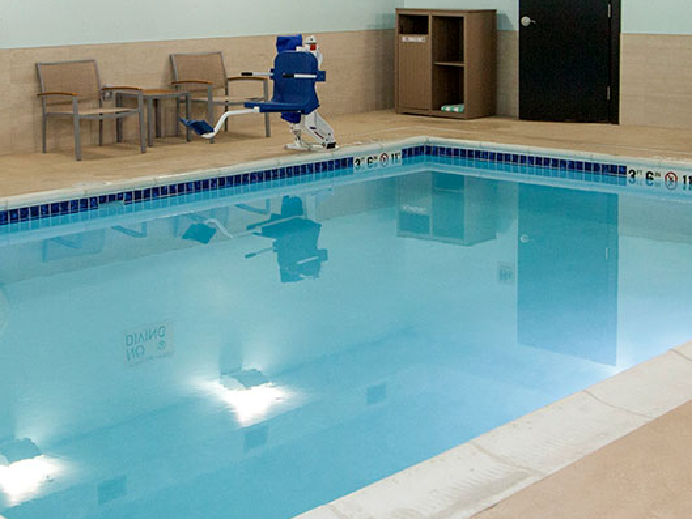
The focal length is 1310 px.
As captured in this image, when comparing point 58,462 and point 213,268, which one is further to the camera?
point 213,268

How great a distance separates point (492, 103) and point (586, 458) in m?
8.73

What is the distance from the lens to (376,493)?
10.3ft

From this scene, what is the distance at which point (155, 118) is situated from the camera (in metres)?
10.3

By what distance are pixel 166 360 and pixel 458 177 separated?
15.6 ft

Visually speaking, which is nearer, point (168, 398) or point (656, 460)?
point (656, 460)

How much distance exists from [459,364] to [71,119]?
5.49 meters

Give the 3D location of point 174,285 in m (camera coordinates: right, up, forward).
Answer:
(-0.83, -0.13, 6.28)

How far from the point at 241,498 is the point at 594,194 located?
17.6ft

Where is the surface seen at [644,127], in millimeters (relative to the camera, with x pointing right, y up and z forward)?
(2447, 1088, 10846)

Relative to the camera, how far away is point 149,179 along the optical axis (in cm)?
830

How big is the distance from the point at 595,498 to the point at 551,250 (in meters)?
4.09

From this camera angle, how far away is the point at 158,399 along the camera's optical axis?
466 centimetres

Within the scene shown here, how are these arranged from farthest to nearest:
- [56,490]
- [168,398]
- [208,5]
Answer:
[208,5]
[168,398]
[56,490]

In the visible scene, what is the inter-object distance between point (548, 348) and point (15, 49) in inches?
217

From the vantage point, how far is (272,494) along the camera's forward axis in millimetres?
3824

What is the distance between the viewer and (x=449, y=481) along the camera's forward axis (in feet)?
10.5

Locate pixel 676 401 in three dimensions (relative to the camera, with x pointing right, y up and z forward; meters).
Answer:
(0.95, -0.41, 3.81)

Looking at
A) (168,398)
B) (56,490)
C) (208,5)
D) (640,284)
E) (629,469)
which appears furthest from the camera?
(208,5)

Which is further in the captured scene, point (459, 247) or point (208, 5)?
point (208, 5)

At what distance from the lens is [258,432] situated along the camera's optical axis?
4.32m

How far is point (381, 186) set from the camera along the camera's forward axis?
9.10 meters

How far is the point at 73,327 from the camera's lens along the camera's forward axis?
18.4ft
